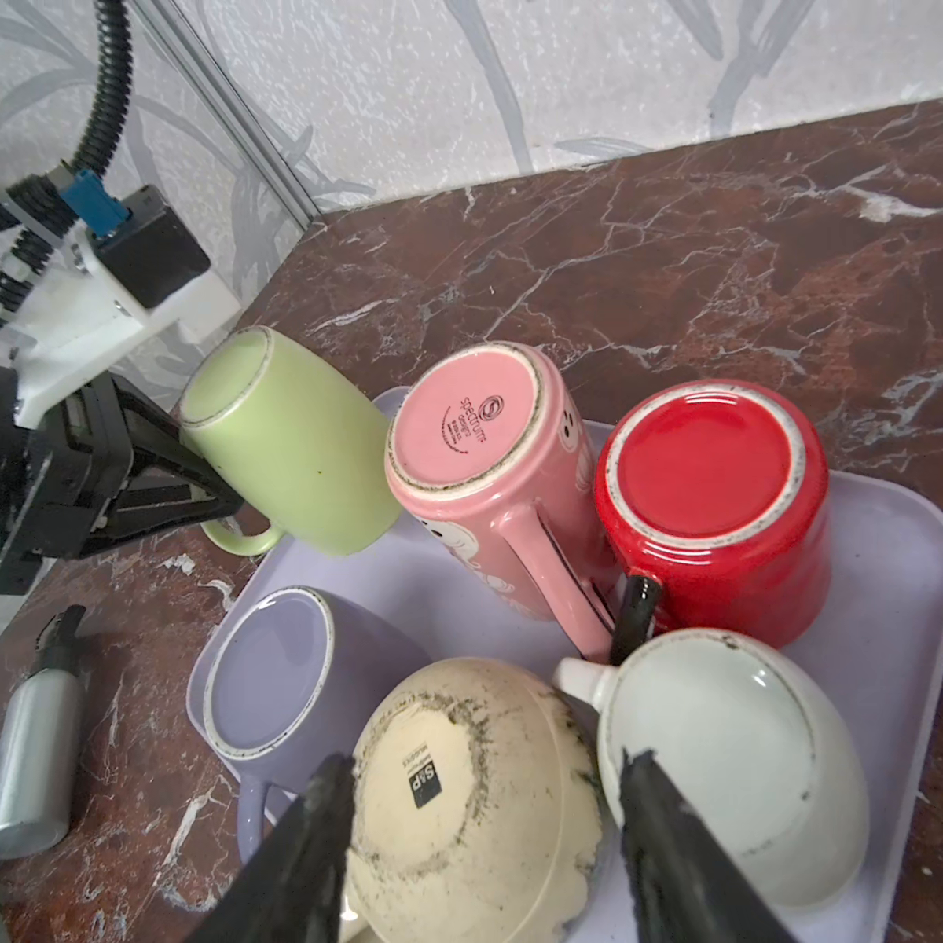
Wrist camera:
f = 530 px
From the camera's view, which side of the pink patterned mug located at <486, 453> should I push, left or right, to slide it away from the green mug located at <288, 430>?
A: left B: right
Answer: A: left
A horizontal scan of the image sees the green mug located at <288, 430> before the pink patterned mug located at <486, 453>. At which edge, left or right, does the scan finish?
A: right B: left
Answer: A: right
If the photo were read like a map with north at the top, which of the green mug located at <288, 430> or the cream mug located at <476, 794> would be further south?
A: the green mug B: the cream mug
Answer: B: the cream mug
